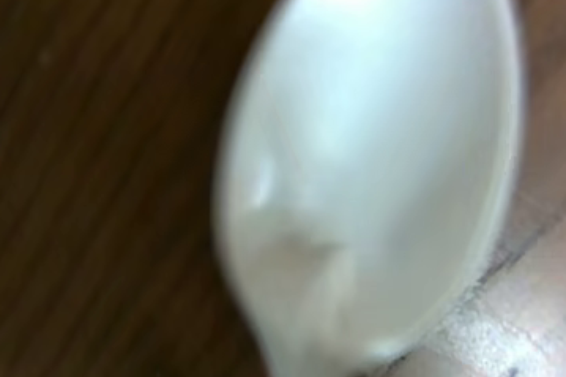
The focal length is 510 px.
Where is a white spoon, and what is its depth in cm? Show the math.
Pixel: (371, 145)
Opposite edges: (219, 257), (486, 257)
Span in pixels = 486 - 219 = 267 px
Physical span ~ 4.4 cm
Depth = focal length * physical span / span in pixels = 510 * 4.4 / 267 = 8.4 cm
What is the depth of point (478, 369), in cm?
9.3
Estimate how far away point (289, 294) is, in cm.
8.5
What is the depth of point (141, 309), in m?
0.09
